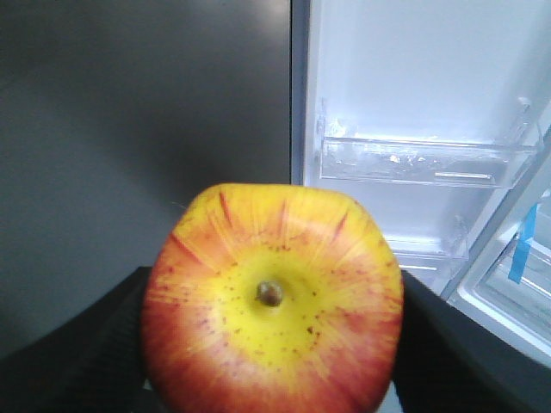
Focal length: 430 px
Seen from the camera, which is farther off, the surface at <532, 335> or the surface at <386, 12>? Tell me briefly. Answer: The surface at <532, 335> is deeper.
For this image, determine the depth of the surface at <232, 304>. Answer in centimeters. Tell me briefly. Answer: I'd estimate 9.7 centimetres.
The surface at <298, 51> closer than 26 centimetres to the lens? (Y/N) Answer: N.
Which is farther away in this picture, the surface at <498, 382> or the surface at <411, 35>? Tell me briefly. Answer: It's the surface at <411, 35>.
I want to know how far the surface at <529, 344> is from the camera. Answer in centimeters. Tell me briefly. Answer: It's roughly 103.3 centimetres from the lens.
